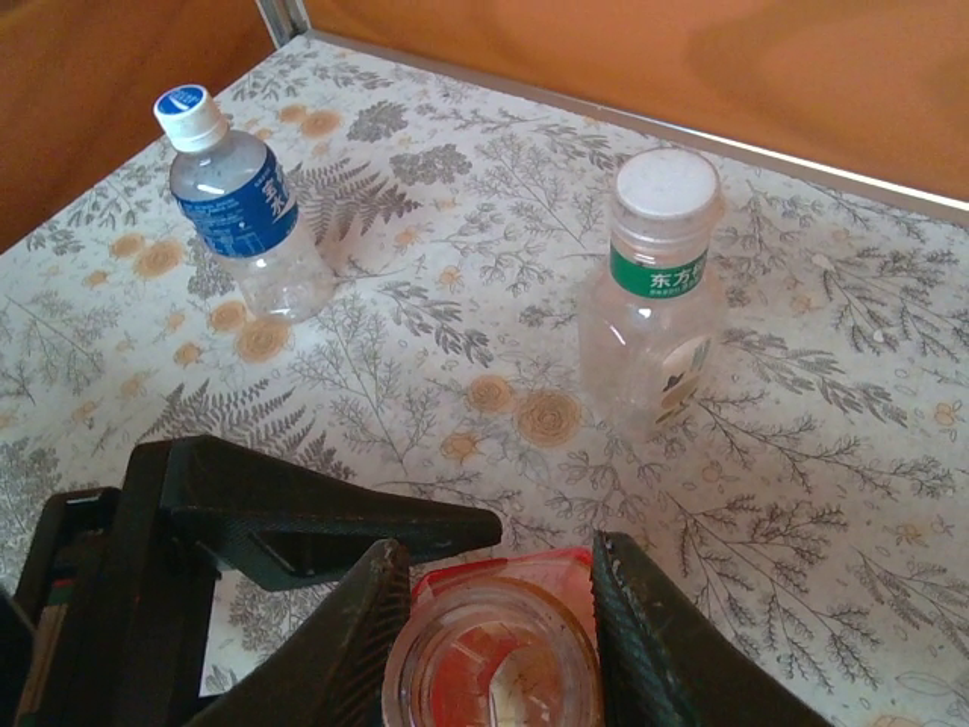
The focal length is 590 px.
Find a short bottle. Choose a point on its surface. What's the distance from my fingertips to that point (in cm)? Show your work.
Where the fingertips would meet: pixel (499, 566), depth ~ 9.6 cm
Short bottle: pixel (244, 227), depth ~ 34.6 cm
Ahead = object depth - fingertip depth = 34.6 - 9.6 = 25.0 cm
Right of the fingertips ~ -14.5 cm
Down from the fingertips ~ -11.5 cm
Distance = sqrt(ahead**2 + right**2 + down**2) = sqrt(25.0**2 + (-14.5)**2 + (-11.5)**2) = 31.1 cm
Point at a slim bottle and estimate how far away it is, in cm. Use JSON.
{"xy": [651, 335], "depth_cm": 26.1}
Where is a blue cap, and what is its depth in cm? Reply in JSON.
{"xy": [179, 103], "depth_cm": 30.6}
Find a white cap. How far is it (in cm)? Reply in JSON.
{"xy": [665, 182], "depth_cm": 21.9}
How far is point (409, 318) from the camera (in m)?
0.412
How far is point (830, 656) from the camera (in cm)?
26.6
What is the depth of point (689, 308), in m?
0.253
